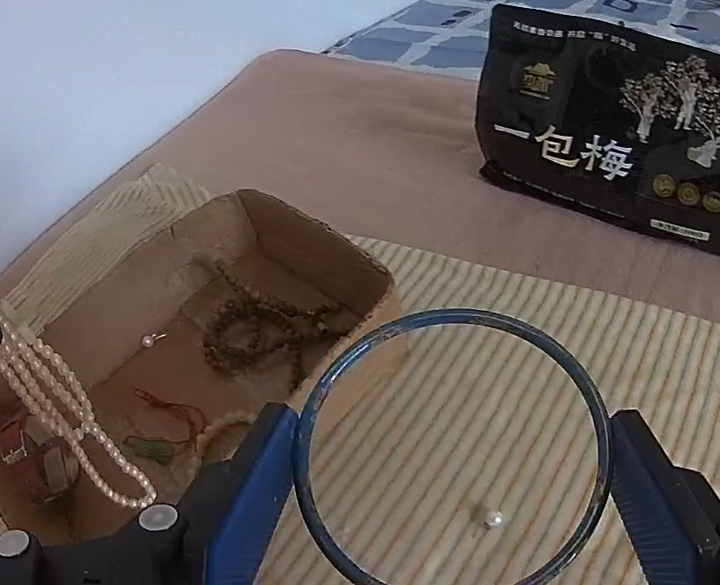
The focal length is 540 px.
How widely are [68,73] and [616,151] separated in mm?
544

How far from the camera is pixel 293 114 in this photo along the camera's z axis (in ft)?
1.916

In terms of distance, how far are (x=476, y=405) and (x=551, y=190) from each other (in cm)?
19.9

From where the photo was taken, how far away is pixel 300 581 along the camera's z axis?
0.825 feet

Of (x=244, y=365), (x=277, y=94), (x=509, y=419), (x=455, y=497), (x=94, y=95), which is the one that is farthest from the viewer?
(x=277, y=94)

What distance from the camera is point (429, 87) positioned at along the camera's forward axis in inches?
22.76

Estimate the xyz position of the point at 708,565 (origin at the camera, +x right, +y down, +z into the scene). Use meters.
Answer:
(0.049, 0.041, 0.060)

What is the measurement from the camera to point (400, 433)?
30.1 centimetres

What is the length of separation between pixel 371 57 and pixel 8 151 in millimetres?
490

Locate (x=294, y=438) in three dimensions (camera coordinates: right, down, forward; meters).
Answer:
(-0.015, 0.033, 0.119)

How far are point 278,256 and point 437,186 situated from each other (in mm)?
152

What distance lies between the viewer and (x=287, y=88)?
2.049 feet

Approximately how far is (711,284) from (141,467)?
407 mm

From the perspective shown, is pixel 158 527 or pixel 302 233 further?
pixel 302 233

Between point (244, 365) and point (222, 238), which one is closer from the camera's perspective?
point (244, 365)

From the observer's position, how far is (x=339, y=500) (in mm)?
279

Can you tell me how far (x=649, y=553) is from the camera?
0.078 metres

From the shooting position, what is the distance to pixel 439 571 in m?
0.242

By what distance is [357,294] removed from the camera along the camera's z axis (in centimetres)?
34.3

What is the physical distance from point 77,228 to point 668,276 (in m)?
0.540

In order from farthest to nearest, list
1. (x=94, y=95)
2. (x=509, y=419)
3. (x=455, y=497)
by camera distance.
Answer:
(x=94, y=95) > (x=509, y=419) > (x=455, y=497)

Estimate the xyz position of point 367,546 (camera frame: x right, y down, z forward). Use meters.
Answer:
(0.000, 0.131, 0.258)

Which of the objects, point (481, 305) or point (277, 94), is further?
point (277, 94)
